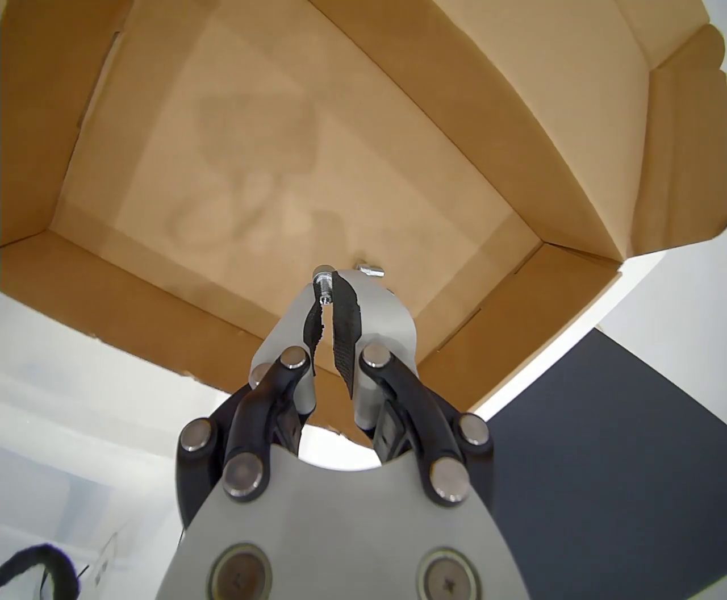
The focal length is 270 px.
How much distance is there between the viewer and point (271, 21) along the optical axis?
141 mm

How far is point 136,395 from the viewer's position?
0.802 ft

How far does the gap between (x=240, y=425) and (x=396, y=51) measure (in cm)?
17.7

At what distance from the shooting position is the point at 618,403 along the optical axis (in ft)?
2.053

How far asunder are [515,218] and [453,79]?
0.399ft

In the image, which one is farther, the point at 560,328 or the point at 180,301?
the point at 180,301

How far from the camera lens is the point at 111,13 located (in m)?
0.123

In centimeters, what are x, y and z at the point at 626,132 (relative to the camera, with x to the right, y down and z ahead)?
(18.5, -10.4, 15.6)

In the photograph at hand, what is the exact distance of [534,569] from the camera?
1.897 ft

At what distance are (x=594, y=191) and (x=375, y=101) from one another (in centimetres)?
13.5

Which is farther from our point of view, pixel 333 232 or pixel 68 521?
pixel 68 521

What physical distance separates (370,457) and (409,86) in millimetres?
362

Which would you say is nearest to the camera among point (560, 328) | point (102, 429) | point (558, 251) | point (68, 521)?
point (560, 328)

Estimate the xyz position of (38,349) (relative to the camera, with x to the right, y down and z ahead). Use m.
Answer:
(-0.250, 0.048, 0.213)

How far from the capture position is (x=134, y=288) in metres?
0.184

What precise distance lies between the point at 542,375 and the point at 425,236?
893mm

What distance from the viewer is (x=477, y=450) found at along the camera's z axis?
0.065 metres

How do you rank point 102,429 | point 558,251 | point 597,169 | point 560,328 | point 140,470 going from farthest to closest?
1. point 140,470
2. point 102,429
3. point 558,251
4. point 560,328
5. point 597,169

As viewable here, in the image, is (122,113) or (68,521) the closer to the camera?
(122,113)

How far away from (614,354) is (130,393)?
3.425ft

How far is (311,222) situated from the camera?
7.51 inches

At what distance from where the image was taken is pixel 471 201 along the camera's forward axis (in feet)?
0.637

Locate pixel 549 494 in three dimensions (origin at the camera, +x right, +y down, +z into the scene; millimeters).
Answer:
(534, 525, 644)
